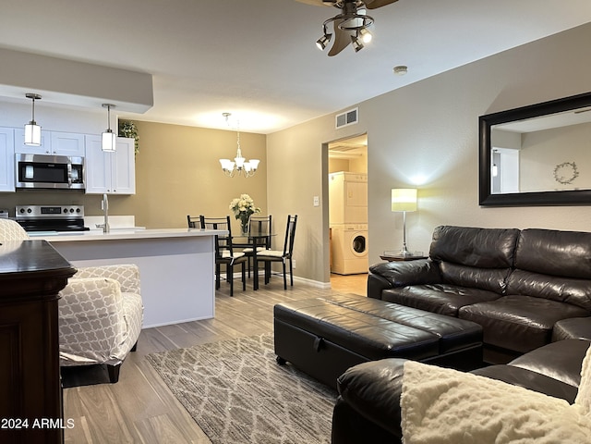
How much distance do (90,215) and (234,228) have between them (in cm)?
227

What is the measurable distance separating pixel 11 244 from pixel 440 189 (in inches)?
147

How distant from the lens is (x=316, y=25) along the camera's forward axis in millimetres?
3039

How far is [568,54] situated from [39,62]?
176 inches

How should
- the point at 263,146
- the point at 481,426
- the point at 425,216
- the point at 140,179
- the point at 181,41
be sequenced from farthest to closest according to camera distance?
the point at 263,146, the point at 140,179, the point at 425,216, the point at 181,41, the point at 481,426

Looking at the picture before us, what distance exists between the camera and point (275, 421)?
2.14 meters

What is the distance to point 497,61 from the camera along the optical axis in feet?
12.1

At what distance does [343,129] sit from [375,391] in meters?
4.86

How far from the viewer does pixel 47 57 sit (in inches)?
143

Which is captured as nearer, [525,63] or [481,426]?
[481,426]

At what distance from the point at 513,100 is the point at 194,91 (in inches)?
130

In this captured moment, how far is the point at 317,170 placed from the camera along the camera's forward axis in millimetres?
6094

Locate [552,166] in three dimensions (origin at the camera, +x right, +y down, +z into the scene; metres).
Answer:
(2.12, -0.45, 3.32)

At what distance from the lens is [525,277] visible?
3090mm

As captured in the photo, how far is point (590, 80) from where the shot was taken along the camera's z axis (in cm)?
305

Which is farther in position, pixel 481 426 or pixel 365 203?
pixel 365 203

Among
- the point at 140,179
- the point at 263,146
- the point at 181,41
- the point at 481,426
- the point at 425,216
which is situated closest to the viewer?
the point at 481,426

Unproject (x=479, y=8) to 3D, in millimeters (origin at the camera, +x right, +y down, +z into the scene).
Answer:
(1287, -1486, 2818)

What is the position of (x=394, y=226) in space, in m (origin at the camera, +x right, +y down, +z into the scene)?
(1.18, 0.05, 4.80)

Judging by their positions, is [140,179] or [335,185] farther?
[335,185]

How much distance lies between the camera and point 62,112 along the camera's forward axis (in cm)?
528

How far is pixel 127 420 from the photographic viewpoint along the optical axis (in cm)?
216

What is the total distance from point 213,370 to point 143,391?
496 millimetres
